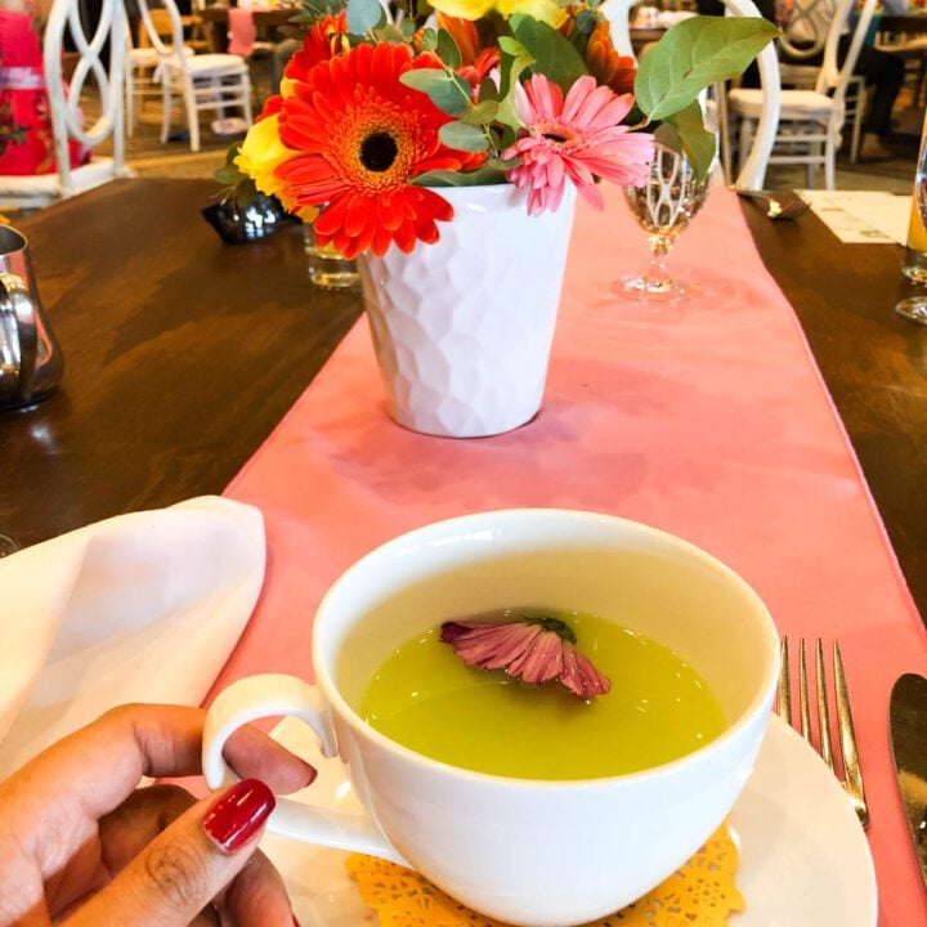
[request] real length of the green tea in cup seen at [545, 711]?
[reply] ~8.9 cm
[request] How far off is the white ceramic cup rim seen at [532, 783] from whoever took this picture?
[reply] ~29.8 cm
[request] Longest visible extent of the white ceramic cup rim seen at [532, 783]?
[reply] ~10.1 cm
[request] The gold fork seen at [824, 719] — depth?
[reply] ~37.6 cm
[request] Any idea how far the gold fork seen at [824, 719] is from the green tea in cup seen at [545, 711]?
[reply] ~7.5 cm
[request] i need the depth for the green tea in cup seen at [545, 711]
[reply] ~35.8 cm
